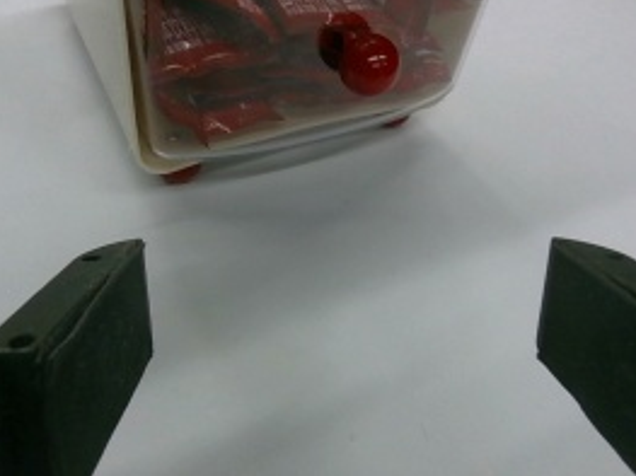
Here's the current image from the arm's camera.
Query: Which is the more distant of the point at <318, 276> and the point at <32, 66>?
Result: Given the point at <318, 276> and the point at <32, 66>, the farther one from the lens is the point at <32, 66>.
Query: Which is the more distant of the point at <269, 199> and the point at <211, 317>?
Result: Given the point at <269, 199> and the point at <211, 317>, the farther one from the lens is the point at <269, 199>.
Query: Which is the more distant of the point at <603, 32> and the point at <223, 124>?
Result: Given the point at <603, 32> and the point at <223, 124>, the farther one from the lens is the point at <603, 32>.
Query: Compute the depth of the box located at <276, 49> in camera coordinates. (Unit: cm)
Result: The depth of the box located at <276, 49> is 15.0cm.
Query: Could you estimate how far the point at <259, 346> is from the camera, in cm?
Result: In this image, the depth of the point at <259, 346> is roughly 14.9cm.
